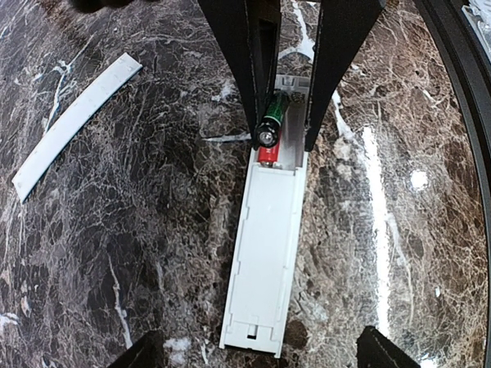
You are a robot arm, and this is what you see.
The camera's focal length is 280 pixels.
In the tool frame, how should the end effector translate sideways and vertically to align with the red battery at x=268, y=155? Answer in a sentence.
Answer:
In the gripper's own frame, pointing the fingers straight at the red battery at x=268, y=155 calls for a shift of 0.3 cm right and 4.9 cm up.
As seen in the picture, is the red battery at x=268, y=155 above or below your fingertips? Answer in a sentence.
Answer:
In the picture, the red battery at x=268, y=155 is above the fingertips.
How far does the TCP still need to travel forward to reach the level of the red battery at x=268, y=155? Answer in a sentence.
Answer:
Counting only the direction the gripper points, the red battery at x=268, y=155 is ahead of the jaw tips by 7.3 cm.
